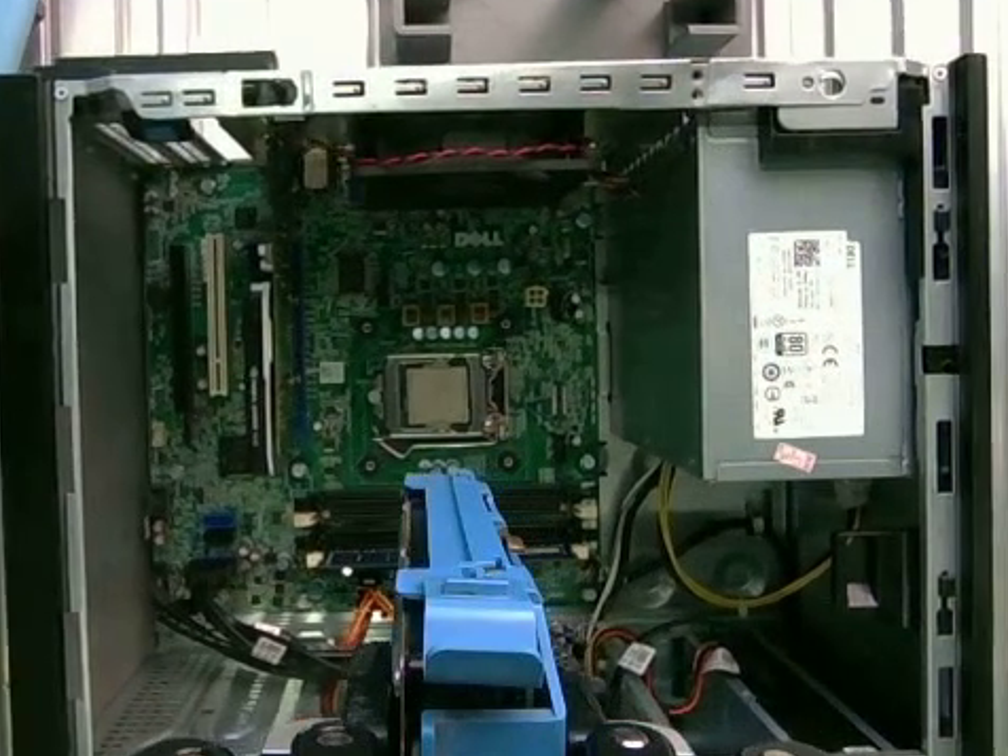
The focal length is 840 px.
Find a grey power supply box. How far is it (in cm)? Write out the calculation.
Position in the image: (761, 314)
Edge pixels: (761, 121), (761, 479)
Span in pixels = 479 − 121 = 358 px
Physical span ≈ 13.4 cm
Distance from the camera = focal length × physical span / span in pixels = 840 × 13.4 / 358 = 31.4 cm
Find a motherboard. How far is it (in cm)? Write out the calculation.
Position in the image: (342, 346)
Edge pixels: (149, 392), (598, 384)
Span in pixels = √((598 − 149)² + (392 − 384)²) = 449 px
Physical span ≈ 24.3 cm
Distance from the camera = focal length × physical span / span in pixels = 840 × 24.3 / 449 = 45.5 cm
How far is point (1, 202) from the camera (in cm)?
29.8
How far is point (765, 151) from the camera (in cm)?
31.0
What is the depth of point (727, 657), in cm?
40.3
